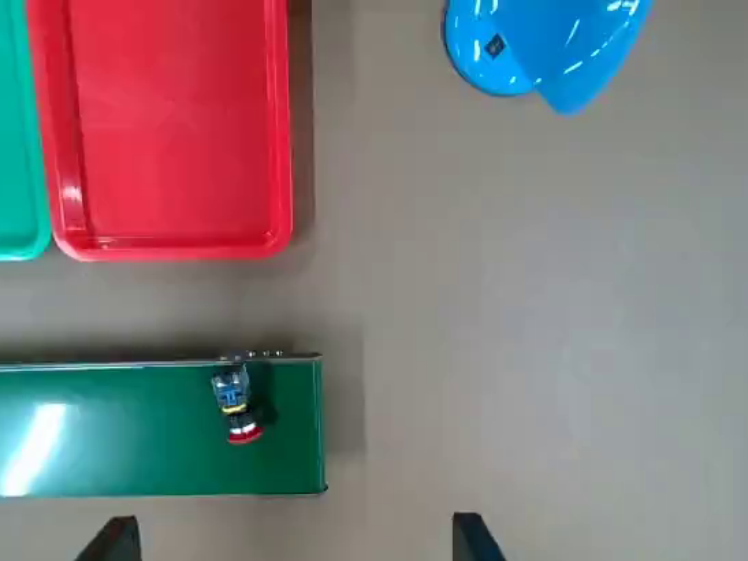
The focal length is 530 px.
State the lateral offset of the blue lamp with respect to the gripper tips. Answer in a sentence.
The sideways correction needed to align the end effector with the blue lamp is 13.2 cm to the right.

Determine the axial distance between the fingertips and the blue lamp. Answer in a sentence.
Depth-wise, along the approach, the blue lamp lies in front of the fingers by 14.9 cm.

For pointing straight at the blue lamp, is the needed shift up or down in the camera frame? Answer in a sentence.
In my own camera frame, to point at the blue lamp I have to go up.

